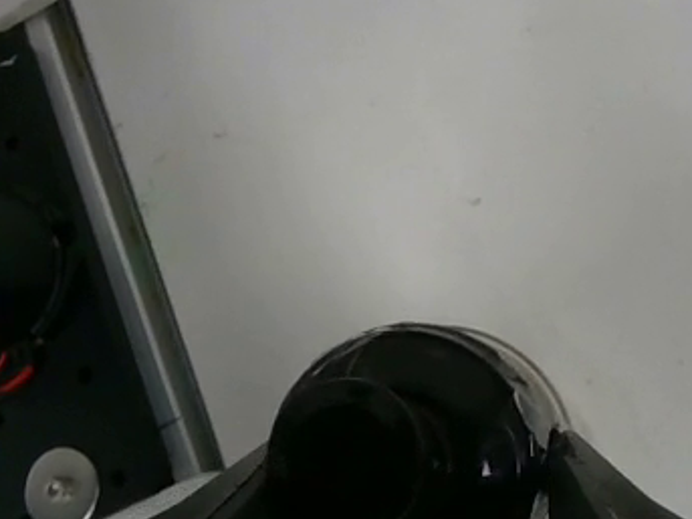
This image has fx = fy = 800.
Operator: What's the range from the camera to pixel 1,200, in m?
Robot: Looks like 0.279 metres.
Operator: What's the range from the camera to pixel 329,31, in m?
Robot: Looks like 0.309 metres.
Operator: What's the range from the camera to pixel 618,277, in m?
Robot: Looks like 0.248 metres.
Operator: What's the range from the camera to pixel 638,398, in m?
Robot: Looks like 0.236 metres.
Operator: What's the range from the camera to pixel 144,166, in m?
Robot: Looks like 0.324 metres.
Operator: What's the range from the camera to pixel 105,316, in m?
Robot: Looks like 0.302 metres.
